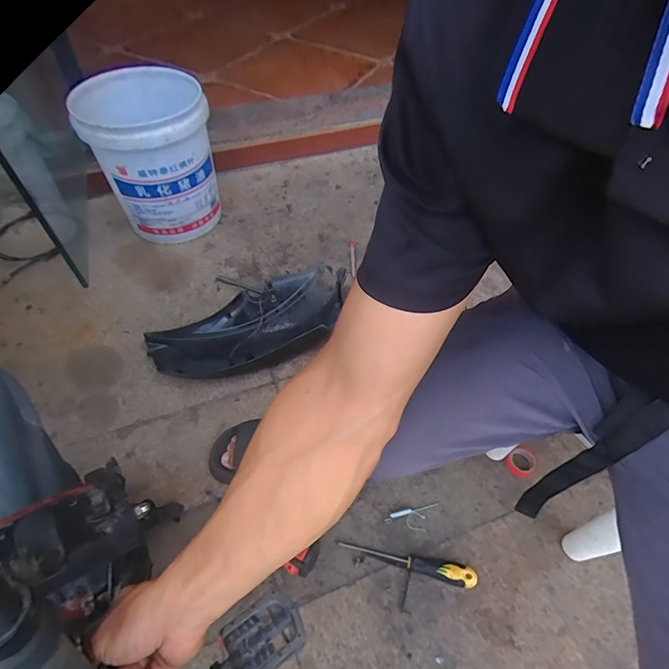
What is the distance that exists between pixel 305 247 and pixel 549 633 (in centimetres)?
94.6

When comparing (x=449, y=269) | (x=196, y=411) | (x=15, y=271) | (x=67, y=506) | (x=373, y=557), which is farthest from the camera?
(x=15, y=271)

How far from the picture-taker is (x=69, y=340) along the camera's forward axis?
90.1 centimetres

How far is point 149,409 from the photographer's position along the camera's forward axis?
816 millimetres

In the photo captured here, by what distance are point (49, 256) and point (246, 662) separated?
100.1cm

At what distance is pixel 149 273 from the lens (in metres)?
1.033

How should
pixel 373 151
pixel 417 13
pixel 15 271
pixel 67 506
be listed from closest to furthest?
pixel 417 13 < pixel 67 506 < pixel 15 271 < pixel 373 151

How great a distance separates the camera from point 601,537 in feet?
2.001

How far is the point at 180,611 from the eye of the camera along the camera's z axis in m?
0.323

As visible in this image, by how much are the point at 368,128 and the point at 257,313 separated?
33.10 inches

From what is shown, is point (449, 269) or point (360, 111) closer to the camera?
point (449, 269)

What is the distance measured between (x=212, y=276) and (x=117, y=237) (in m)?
0.288

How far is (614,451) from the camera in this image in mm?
428

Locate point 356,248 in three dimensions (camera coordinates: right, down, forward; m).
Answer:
(0.058, -0.231, 1.103)

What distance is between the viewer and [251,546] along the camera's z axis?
0.307 m

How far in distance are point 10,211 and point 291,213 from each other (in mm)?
754

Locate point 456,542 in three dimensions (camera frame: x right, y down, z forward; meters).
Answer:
(0.209, 0.355, 0.700)

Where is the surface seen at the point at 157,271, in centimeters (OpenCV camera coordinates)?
(-45.0, -16.1, 104.3)

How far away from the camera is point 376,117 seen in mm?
1407

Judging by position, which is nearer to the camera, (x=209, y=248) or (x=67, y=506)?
(x=67, y=506)

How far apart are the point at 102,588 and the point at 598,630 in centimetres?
70.5

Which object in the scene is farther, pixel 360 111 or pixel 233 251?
pixel 360 111

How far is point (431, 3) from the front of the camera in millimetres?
189
